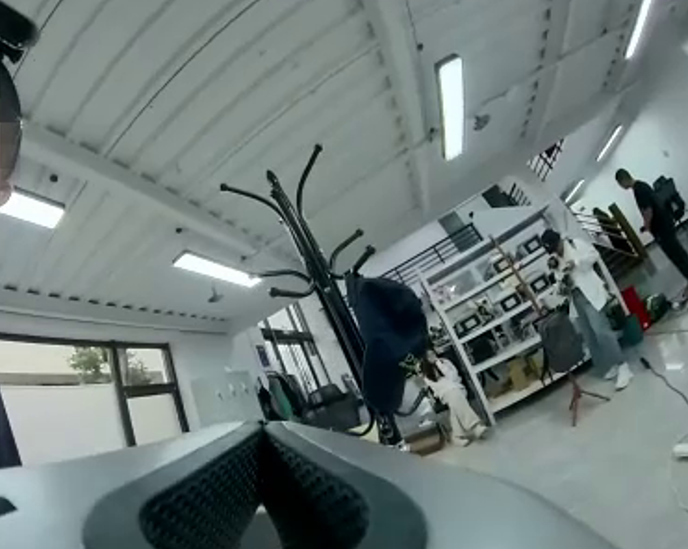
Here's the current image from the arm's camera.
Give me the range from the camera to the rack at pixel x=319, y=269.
Its depth is about 0.64 metres.
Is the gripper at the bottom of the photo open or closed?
It's unclear from this view
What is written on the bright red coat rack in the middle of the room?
The coat rack is black, not red, and no writing can be seen on it.
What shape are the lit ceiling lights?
Long and rectangular
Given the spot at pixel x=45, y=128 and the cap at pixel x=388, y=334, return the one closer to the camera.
The cap at pixel x=388, y=334 is in front.
